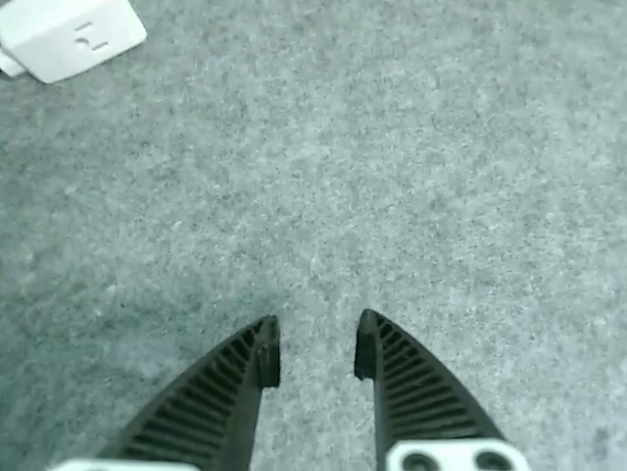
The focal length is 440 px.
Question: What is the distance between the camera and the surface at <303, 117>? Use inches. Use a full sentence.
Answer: The surface at <303, 117> appears at a camera distance of 7.4 in.

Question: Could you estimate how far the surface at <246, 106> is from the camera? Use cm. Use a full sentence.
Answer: From the viewpoint of this photo, the surface at <246, 106> is 18.6 cm away.

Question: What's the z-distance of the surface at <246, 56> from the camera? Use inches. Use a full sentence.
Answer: The camera is separated from the surface at <246, 56> by 7.6 in.

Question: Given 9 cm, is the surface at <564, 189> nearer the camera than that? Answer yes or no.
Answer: no

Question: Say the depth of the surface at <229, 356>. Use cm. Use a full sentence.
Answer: Along the camera's viewing axis, the surface at <229, 356> is 10.7 cm out.

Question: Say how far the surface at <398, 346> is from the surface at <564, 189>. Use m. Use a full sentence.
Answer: The surface at <564, 189> lies at a distance from the surface at <398, 346> of about 0.123 m.

